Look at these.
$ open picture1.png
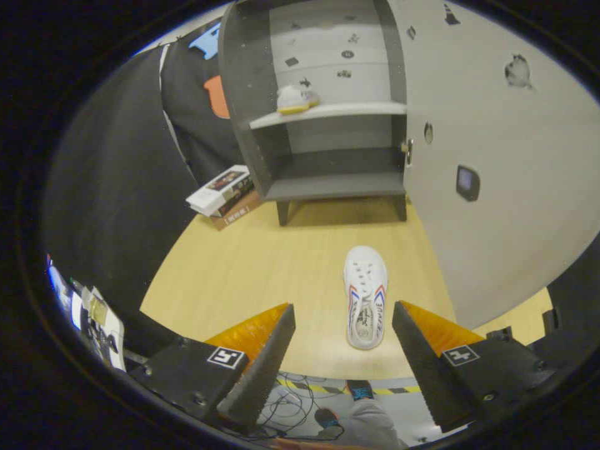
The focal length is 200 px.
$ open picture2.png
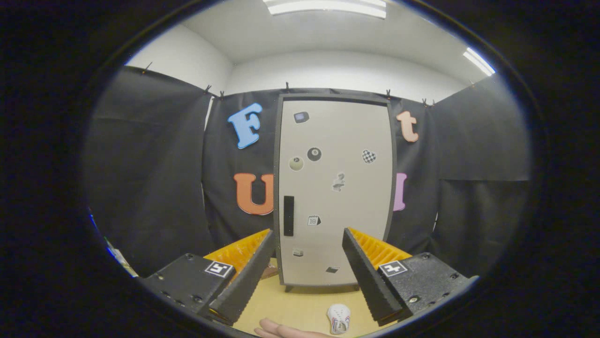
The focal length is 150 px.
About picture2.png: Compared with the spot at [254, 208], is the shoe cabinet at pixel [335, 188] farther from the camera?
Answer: no
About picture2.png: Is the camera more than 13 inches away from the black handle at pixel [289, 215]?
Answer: yes
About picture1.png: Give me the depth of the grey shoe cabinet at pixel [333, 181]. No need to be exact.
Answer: 19 inches
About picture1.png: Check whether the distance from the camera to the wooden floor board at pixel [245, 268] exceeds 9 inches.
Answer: yes
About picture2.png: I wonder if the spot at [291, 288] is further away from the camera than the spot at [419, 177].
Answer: no
